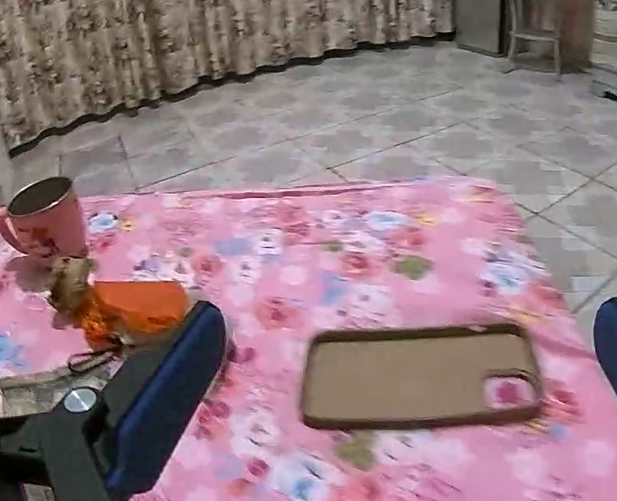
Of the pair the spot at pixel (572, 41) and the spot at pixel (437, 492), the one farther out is the spot at pixel (572, 41).
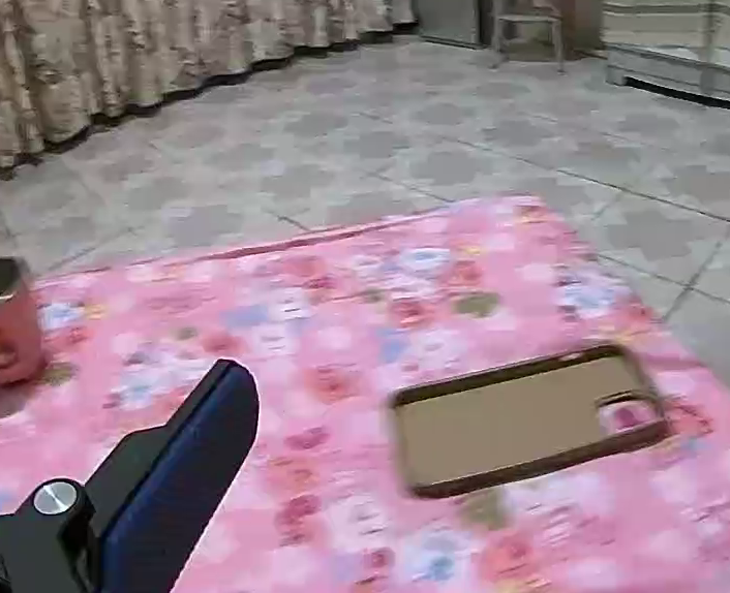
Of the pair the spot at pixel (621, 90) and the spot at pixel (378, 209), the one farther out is the spot at pixel (621, 90).
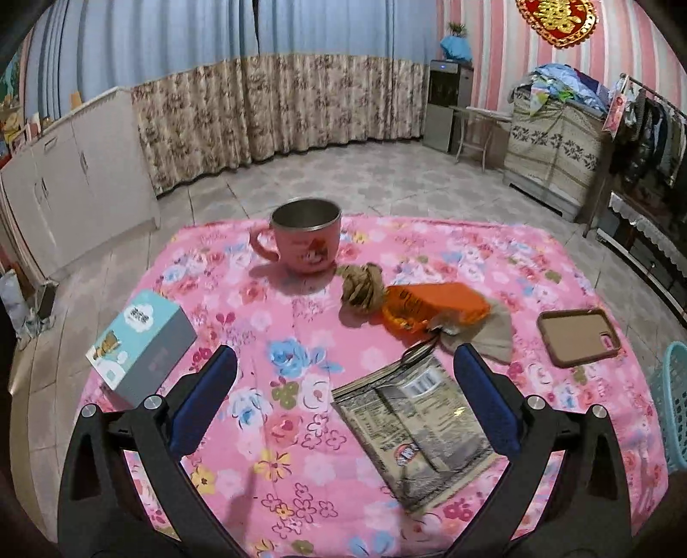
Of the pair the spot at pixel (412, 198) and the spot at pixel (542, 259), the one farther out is the spot at pixel (412, 198).
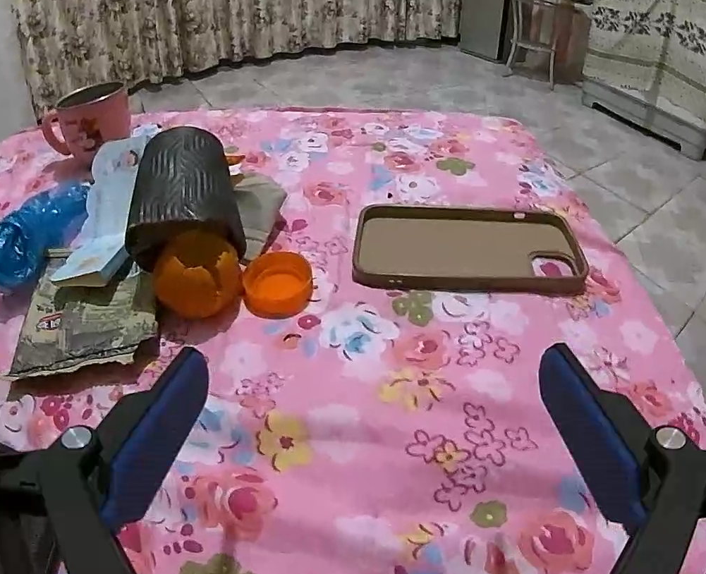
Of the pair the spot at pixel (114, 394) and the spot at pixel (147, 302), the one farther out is the spot at pixel (147, 302).
